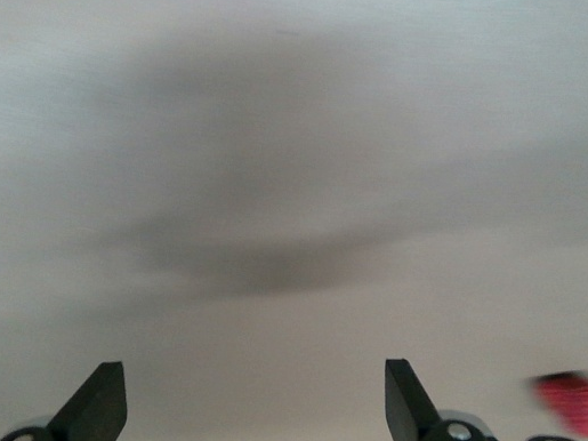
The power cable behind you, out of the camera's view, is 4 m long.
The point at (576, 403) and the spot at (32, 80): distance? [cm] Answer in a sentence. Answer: The segment joining the point at (576, 403) and the spot at (32, 80) has a length of 34.7 cm.
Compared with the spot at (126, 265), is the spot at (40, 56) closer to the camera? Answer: yep
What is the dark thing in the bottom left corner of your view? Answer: One of my gripper fingers
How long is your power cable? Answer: 4 m
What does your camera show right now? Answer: Two black gripper fingers point at a smooth, pale surface with soft grey shadows, and a blurry, patterned red object with a dark top is partly in view.
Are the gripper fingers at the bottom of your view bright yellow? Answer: No, they're black.
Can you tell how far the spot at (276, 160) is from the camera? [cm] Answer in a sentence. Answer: The spot at (276, 160) lies at roughly 23.1 cm from the camera.
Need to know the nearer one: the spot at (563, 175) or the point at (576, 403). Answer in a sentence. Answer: Depth-wise, of the spot at (563, 175) and the point at (576, 403), the nearer is the spot at (563, 175).
